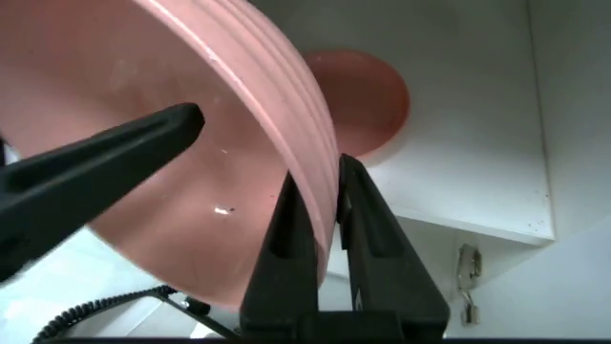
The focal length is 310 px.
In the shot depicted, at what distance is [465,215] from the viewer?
0.877 feet

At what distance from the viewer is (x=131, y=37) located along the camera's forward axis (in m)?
0.120

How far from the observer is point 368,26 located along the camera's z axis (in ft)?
1.356

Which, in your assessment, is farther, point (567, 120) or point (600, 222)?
point (567, 120)

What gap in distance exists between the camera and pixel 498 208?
26.5 centimetres

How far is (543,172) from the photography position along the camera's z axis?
0.903ft

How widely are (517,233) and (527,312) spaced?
0.270ft

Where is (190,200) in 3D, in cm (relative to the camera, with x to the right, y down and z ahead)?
(-5.9, 1.4, 16.6)

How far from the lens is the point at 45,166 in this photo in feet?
0.258

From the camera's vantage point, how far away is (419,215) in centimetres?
27.5

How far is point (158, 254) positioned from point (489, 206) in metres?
0.258

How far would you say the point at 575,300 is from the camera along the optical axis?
0.728 ft

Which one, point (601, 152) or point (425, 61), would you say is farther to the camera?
point (425, 61)

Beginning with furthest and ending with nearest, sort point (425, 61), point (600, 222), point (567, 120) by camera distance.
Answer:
1. point (425, 61)
2. point (567, 120)
3. point (600, 222)

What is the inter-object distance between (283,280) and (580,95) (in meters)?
0.320

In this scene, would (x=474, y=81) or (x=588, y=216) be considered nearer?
(x=588, y=216)

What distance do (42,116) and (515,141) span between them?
1.148 feet

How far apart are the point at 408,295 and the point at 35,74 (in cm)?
14.9

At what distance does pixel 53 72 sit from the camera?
121 millimetres

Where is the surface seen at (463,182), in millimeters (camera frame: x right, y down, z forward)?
(145, 8, 281)

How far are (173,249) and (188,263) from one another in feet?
0.036

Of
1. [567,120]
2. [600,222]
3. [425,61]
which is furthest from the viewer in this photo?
[425,61]

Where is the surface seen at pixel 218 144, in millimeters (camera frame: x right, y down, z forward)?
(-42, -14, 156)
